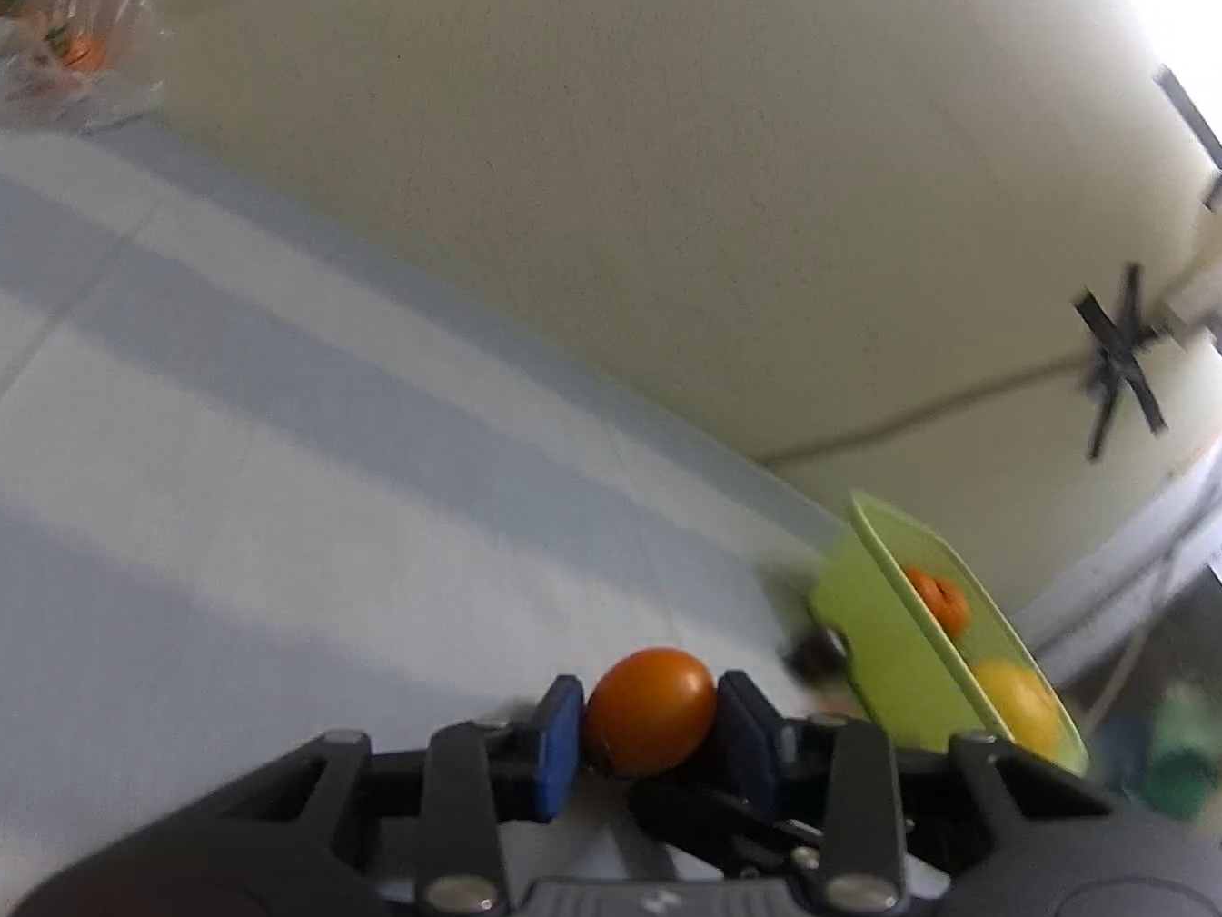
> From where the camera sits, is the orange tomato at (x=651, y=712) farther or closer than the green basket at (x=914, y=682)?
closer
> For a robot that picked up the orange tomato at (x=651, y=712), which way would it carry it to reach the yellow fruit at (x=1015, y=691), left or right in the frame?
right
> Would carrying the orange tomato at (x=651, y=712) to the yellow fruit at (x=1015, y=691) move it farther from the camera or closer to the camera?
farther
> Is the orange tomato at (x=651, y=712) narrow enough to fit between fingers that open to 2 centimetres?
no
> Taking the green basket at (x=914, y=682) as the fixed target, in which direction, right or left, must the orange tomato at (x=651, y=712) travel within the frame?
right
